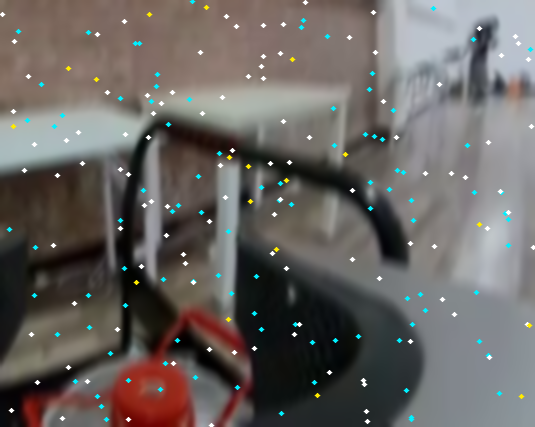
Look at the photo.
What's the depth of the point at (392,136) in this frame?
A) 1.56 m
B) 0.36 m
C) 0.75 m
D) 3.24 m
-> D
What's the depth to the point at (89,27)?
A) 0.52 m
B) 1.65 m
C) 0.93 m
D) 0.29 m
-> C
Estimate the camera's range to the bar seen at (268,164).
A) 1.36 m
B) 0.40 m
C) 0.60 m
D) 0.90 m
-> B
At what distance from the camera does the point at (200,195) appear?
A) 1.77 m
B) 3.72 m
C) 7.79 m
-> A
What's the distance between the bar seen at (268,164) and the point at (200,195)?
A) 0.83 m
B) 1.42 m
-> B
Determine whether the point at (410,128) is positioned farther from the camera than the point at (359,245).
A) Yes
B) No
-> A
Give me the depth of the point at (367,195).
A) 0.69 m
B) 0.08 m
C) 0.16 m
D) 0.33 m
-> D
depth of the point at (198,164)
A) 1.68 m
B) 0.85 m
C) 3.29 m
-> A
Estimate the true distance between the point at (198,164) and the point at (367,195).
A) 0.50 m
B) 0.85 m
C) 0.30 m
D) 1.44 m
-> D
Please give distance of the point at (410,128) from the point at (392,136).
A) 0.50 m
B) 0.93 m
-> B
